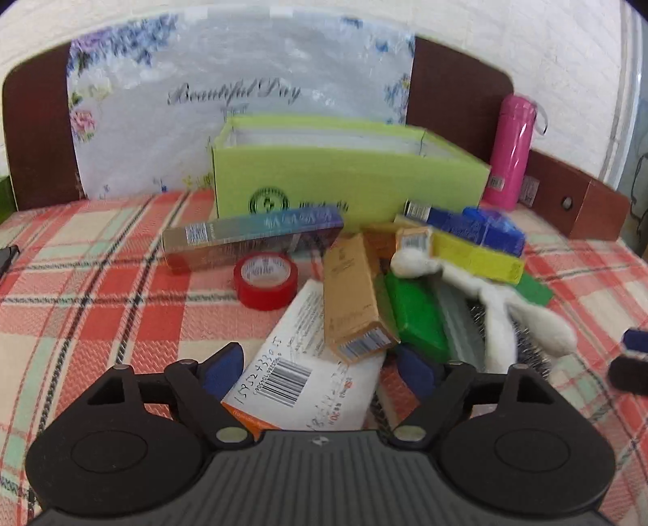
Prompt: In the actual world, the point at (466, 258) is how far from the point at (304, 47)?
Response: ~0.321 m.

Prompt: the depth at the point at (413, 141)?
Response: ~0.396 m.

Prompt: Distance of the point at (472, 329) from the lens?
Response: ~0.157 m.

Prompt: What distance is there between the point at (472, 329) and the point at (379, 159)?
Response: ~0.167 m.

